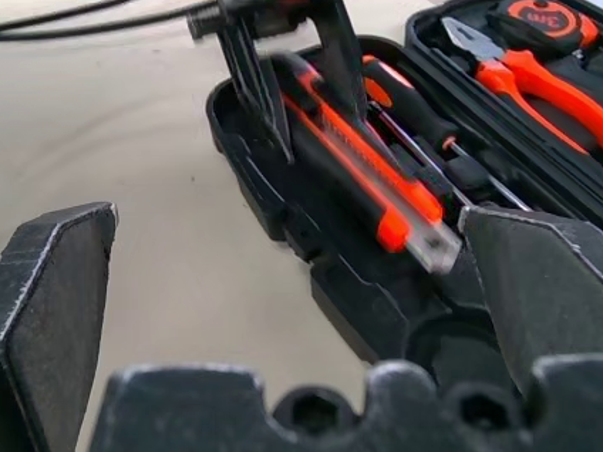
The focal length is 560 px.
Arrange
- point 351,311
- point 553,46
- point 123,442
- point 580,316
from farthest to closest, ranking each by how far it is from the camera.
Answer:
point 553,46 > point 351,311 > point 580,316 > point 123,442

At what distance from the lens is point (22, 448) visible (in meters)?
0.063

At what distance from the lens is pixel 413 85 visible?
13.59 inches

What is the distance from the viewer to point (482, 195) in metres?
0.293

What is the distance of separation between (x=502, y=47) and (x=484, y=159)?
0.109m

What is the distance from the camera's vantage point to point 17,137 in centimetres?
32.8

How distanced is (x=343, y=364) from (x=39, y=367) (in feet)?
0.646

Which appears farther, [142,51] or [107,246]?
[142,51]

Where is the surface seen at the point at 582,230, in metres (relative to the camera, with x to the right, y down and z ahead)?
(0.038, 0.001, 0.079)

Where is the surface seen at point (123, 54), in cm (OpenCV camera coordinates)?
(-12.6, -12.1, 38.2)

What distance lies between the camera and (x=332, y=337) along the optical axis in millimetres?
257

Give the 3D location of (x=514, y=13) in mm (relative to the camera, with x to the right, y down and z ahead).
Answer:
(142, -143, 382)

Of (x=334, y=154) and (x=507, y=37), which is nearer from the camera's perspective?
(x=334, y=154)

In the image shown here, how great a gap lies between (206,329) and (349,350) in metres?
0.064

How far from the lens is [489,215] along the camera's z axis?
0.097 metres

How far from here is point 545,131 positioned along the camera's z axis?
0.310 meters

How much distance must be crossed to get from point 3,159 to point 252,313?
0.181 metres

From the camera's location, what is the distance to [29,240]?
2.86 inches

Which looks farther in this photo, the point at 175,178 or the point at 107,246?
the point at 175,178

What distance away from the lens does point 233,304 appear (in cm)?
26.2

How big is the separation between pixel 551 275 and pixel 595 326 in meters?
0.010

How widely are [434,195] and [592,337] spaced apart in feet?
0.717

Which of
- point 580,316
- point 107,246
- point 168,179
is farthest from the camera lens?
point 168,179
